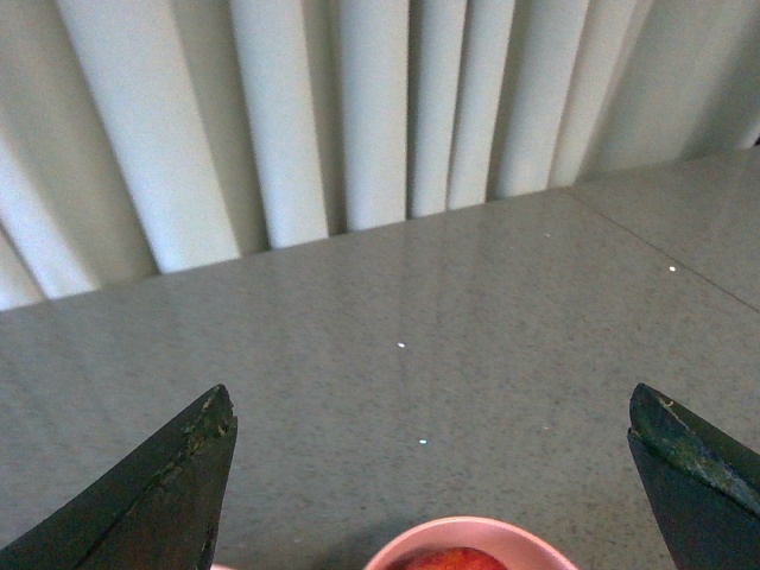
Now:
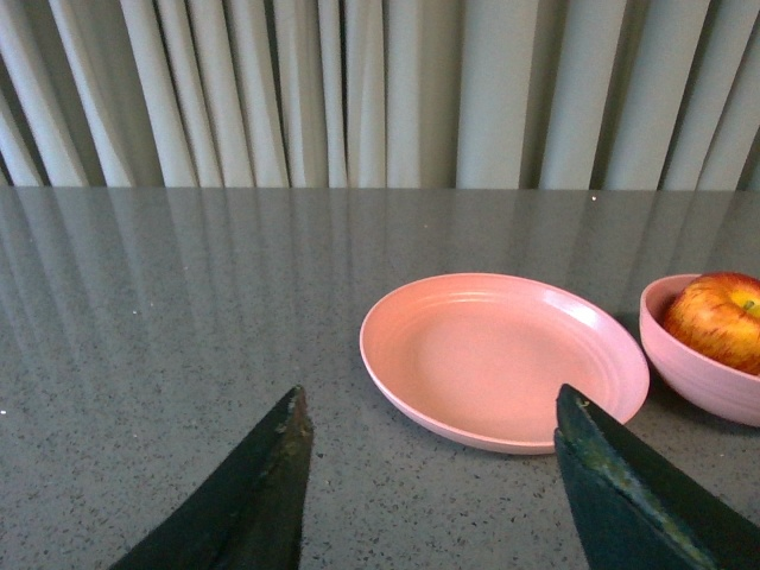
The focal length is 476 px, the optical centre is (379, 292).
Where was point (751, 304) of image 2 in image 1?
out of view
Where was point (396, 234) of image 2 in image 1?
[29, 434]
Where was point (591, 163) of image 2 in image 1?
[322, 214]
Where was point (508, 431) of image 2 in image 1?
out of view
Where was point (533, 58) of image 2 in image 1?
[201, 99]
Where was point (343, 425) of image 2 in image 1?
out of view
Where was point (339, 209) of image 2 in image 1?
out of view
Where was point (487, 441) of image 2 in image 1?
out of view
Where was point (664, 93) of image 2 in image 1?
[383, 124]
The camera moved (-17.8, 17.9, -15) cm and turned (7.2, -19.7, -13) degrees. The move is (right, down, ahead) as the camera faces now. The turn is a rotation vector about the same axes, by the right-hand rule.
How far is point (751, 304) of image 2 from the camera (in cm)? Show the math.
In image 1: out of view, so can't triangulate
Estimated depth ≈ 30.5 cm
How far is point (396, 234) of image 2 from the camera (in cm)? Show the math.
In image 1: (29, 434)
Lens distortion: small
With the camera's turn undone = (29, 434) rotated by (-7.2, 19.7, 13) degrees = (205, 416)
Parallax in x = 205 − 396 = -191 px
Pixels from centre = 205 − 379 = -174 px
Depth = (focal length × move right − pixels from centre × move ahead) / parallax = (476 × (-17.8) − (-174) × (-15)) / (-191) = (-8472.8 − 2610) / (-191) = -11082.8 / (-191) = 58.0 cm
